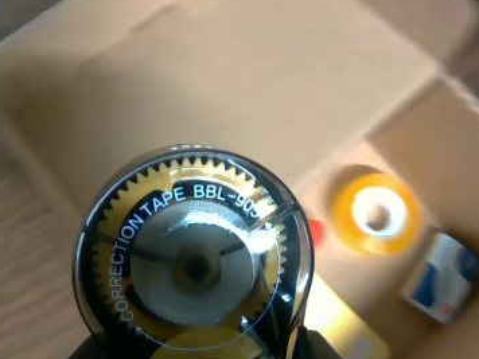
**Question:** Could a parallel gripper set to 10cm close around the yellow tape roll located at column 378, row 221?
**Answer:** Yes.

